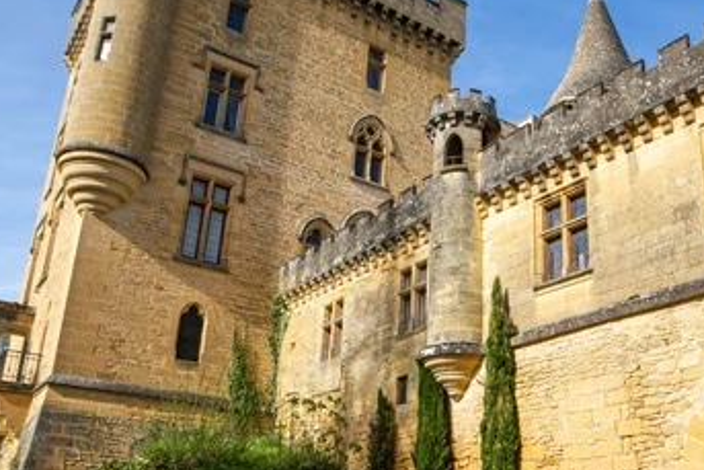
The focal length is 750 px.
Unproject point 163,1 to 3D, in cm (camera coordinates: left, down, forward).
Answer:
(448, -570, 1969)

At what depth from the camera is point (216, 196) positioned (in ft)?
66.8

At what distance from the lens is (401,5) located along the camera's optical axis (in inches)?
975

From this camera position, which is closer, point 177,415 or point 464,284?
point 464,284

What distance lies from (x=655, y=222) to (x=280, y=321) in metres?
11.8

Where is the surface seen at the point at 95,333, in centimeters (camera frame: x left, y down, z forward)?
(552, 221, 1748)

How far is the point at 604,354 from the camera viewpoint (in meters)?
10.3

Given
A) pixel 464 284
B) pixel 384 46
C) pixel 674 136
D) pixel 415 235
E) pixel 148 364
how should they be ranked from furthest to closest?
pixel 384 46 → pixel 148 364 → pixel 415 235 → pixel 464 284 → pixel 674 136

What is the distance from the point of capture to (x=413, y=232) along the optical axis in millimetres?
15230

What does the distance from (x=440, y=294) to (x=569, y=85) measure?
5980 millimetres

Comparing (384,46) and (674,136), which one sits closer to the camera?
(674,136)

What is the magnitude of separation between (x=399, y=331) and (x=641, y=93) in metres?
6.99

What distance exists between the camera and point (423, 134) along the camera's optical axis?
2453cm

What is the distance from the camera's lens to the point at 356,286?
1717 centimetres

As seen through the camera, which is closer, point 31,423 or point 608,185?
point 608,185

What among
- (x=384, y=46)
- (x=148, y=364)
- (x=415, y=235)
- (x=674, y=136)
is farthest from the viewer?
(x=384, y=46)

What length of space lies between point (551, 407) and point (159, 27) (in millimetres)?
13709

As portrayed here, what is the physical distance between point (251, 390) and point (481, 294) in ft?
27.0

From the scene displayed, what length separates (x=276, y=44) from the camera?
2237 centimetres

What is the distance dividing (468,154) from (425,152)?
10.6 meters

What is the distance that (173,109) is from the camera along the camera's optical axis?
20.1m

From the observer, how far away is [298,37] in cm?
2280

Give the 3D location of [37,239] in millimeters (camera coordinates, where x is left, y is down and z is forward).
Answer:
(9018, 185, 23691)
